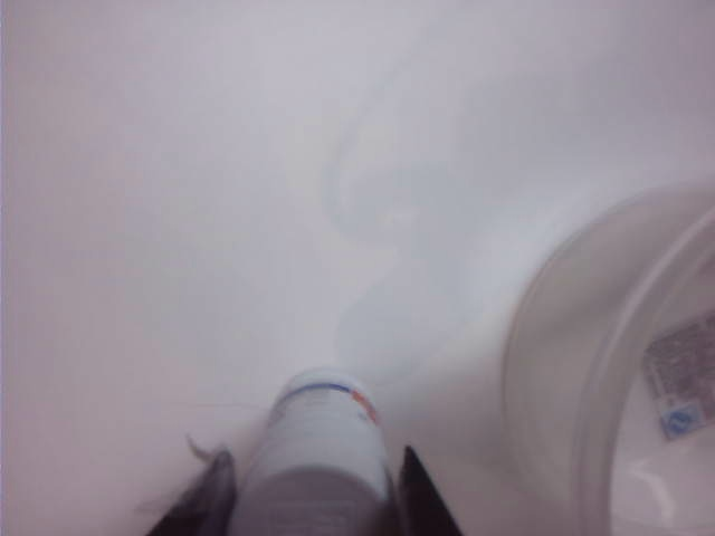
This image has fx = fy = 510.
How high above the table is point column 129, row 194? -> About 0.0 inches.
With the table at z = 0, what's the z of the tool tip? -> About 3.4 inches.
